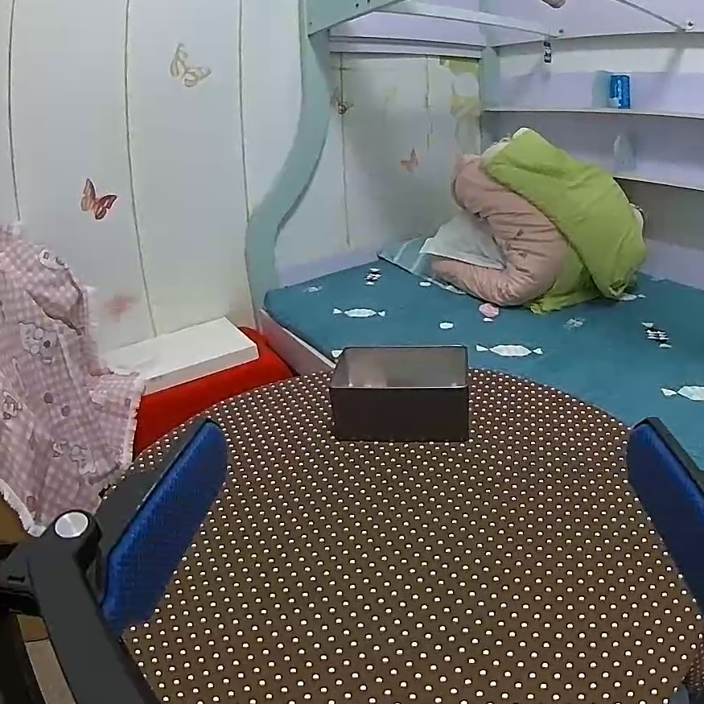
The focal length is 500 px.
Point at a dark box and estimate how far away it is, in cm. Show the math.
Pixel: (387, 392)
Edges: (330, 393), (467, 393)
Size in pixels = 467 - 330 = 137 px
Actual size ~ 13.9 cm
Depth = focal length * actual size / size in pixels = 500 * 13.9 / 137 = 50.7 cm
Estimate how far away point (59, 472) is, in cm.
71.4
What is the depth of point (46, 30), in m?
1.03
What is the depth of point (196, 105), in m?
1.43
